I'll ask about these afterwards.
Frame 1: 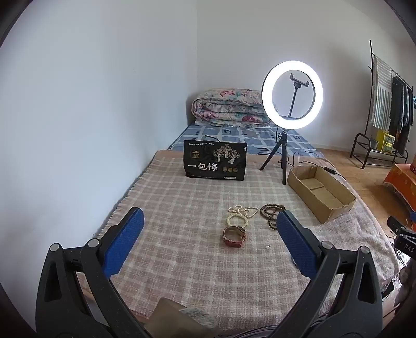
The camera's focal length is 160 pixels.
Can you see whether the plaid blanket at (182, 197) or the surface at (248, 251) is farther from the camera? The plaid blanket at (182, 197).
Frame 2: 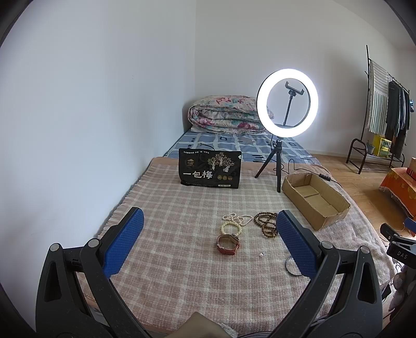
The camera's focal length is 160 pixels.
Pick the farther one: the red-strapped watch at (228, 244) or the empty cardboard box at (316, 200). The empty cardboard box.
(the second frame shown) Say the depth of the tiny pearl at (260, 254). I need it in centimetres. Around 34.0cm.
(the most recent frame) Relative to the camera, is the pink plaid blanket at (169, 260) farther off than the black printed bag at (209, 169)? No.
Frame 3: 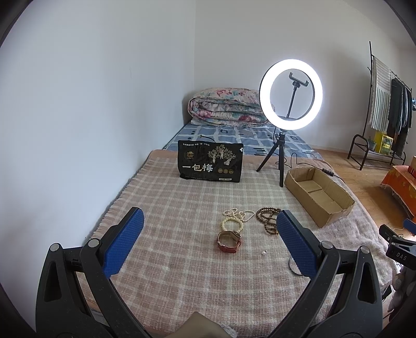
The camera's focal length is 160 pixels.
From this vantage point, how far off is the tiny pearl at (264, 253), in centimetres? Around 32.4cm.
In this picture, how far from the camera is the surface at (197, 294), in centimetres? Around 24.2cm.
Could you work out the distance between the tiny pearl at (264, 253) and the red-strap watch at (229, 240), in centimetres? Around 9.5cm.
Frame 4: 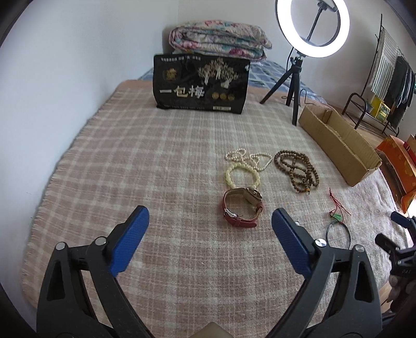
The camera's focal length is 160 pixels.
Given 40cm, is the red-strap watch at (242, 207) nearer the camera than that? Yes.
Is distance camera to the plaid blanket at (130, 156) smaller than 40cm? Yes.
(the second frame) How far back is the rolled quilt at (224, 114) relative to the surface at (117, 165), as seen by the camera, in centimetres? Around 82.1cm.
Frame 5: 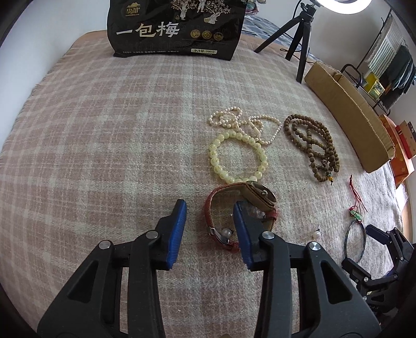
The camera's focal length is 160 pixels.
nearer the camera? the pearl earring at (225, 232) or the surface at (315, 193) The pearl earring at (225, 232).
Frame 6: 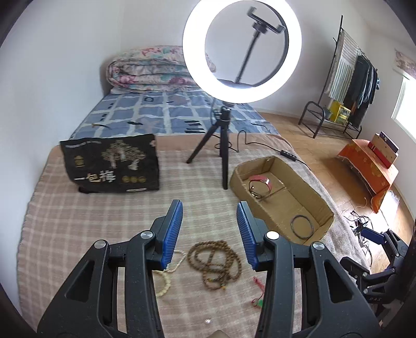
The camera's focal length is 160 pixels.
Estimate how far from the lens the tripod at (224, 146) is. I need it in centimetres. Around 38.2cm.
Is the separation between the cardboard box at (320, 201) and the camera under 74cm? Yes.
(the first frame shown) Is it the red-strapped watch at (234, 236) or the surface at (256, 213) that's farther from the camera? The surface at (256, 213).
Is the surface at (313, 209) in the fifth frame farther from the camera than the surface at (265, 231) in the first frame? No.
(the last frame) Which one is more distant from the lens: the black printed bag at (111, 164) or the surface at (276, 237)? The black printed bag at (111, 164).
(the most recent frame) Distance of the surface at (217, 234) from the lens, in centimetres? Around 31.1cm.
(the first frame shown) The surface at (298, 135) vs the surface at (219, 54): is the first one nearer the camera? Yes.
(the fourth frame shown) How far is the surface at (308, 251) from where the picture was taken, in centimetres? Around 5.8cm.
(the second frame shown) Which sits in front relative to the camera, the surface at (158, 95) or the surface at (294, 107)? The surface at (158, 95).
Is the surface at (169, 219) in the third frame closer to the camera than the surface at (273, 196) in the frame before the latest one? No.
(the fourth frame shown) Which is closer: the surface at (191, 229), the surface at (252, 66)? The surface at (191, 229).
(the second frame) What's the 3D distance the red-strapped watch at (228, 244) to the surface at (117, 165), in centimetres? Around 44.7cm.
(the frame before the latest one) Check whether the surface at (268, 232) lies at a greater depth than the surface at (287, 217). No.
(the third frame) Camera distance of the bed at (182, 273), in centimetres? Around 28.6cm.
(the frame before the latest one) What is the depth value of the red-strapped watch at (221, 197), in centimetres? Around 13.4cm.
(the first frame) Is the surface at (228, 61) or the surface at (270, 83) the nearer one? The surface at (270, 83).
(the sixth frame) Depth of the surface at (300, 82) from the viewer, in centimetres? Around 165.0cm.
